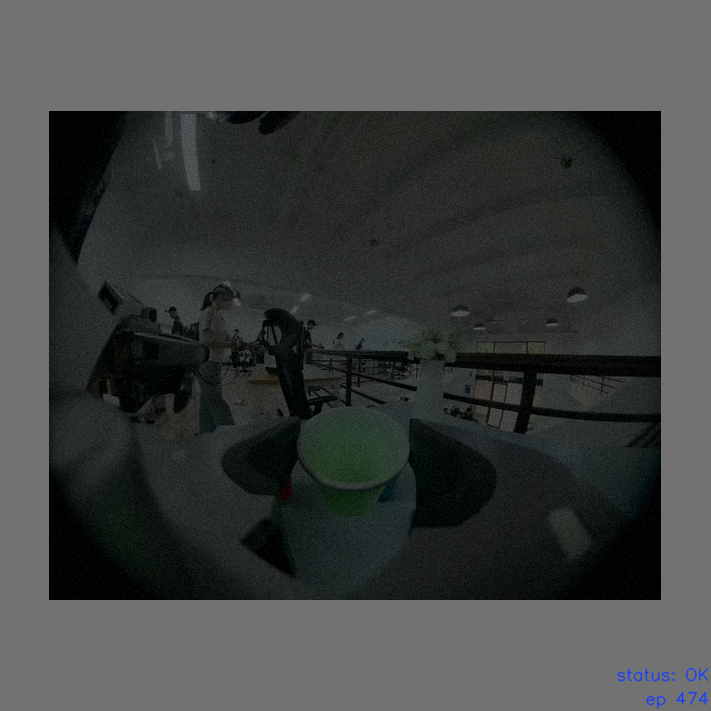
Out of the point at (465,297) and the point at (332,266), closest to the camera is the point at (332,266).
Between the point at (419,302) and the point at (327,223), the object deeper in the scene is the point at (419,302).
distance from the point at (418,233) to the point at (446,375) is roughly five hundred fifty-nine centimetres
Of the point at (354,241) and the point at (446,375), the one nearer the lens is the point at (354,241).
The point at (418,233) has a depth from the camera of two hundred fifty-four centimetres.
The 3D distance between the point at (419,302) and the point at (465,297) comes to one hundred seventy-one centimetres.
